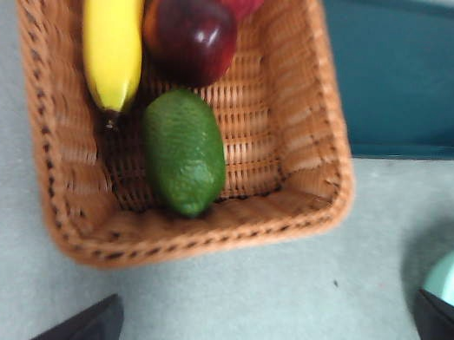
> Could you tell me how far to the left or right the avocado is from the fingers (centimeters)?
5.5 left
> how far in front of the tool tip is the wicker basket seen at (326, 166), along the approach
Use centimeters.
17.4
> how should the end effector move to reach the dark purple-red fruit, relative to itself
Use centimeters.
5.2 left; 8.4 up; 17.2 forward
> In a straight line, how far is the banana from the fingertips (centimeters)?
21.7
> Going 6 centimeters along the direction the fingers point: short of the avocado still? (yes/no)
Yes
> Which direction, left or right, aligns the end effector with the wicker basket?
right
